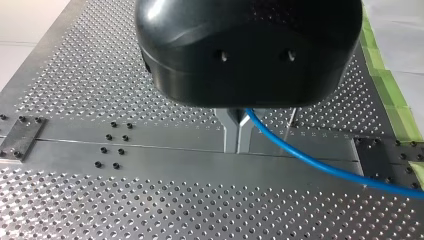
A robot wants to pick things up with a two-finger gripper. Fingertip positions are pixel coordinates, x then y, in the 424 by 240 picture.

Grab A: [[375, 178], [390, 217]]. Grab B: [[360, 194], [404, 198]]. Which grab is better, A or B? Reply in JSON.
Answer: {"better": "A", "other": "too_narrow"}

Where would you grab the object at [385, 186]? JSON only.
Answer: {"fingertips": [[331, 189], [416, 197]]}

